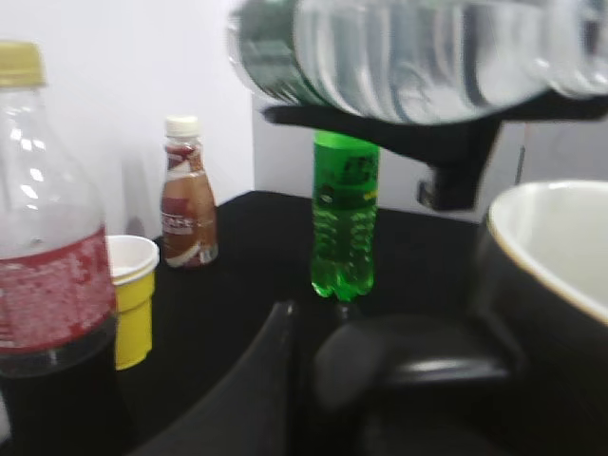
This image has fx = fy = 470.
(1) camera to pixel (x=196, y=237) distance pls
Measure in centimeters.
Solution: 49.8
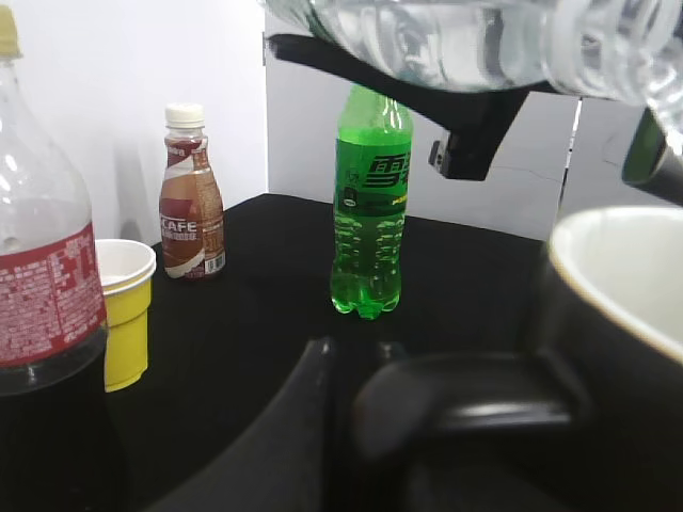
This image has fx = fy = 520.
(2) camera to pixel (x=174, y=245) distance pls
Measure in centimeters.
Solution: 48.7
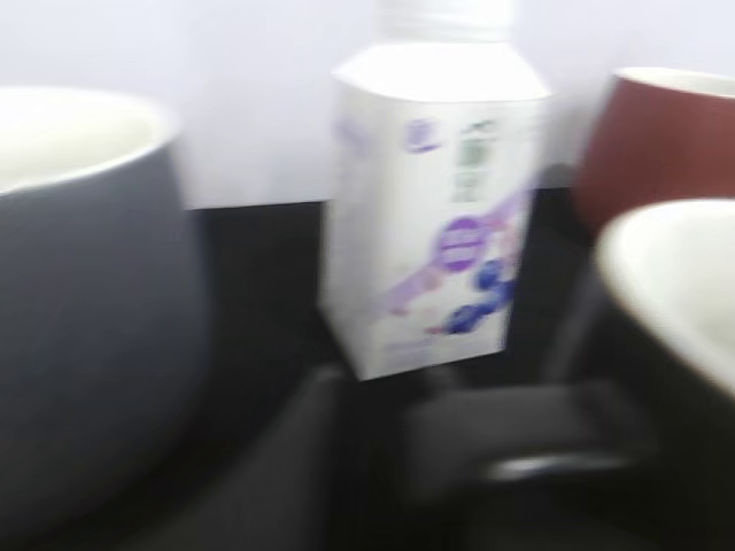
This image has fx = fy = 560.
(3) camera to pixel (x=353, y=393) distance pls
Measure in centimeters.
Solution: 17.9
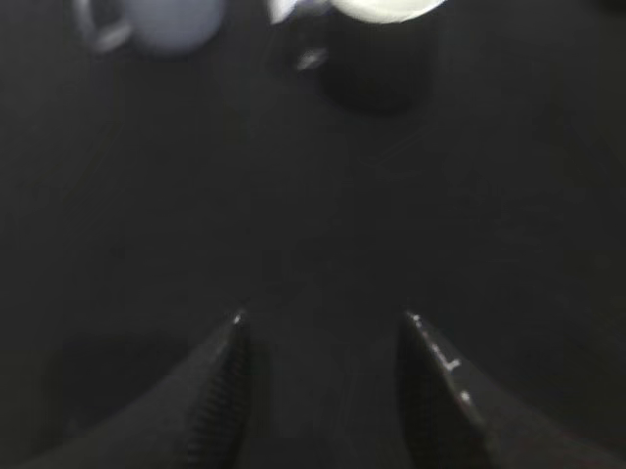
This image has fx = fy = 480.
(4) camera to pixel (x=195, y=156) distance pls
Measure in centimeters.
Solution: 36.1
